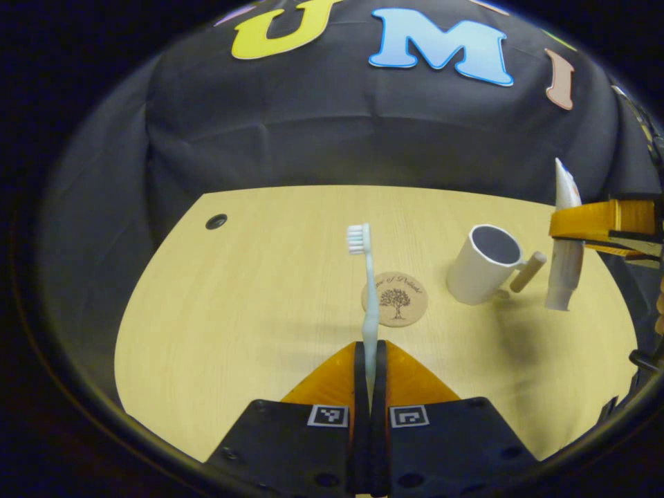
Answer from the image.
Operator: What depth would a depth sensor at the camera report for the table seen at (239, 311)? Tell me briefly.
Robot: 31.4 cm.
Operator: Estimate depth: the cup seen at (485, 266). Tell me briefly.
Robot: Approximately 22.7 cm.
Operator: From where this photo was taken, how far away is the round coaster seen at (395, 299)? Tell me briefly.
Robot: 30.5 cm.
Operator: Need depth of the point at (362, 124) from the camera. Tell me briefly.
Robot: 47.9 cm, roughly.
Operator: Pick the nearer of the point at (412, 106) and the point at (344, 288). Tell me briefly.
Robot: The point at (344, 288) is closer.
